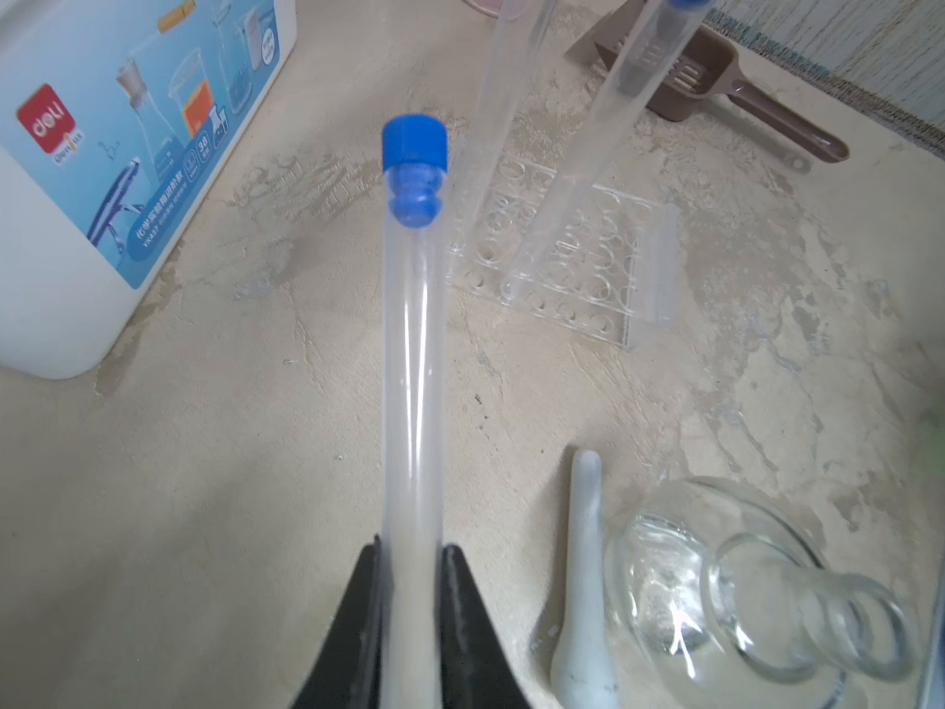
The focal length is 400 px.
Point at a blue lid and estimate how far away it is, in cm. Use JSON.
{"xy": [415, 141], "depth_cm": 8.9}
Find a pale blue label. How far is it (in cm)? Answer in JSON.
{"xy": [116, 101], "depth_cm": 15.4}
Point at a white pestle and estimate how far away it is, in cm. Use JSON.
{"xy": [585, 683], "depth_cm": 14.8}
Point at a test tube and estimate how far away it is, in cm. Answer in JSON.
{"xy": [663, 31], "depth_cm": 10.3}
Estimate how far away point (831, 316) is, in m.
0.25
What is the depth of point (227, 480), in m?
0.18
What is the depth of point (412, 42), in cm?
31.7
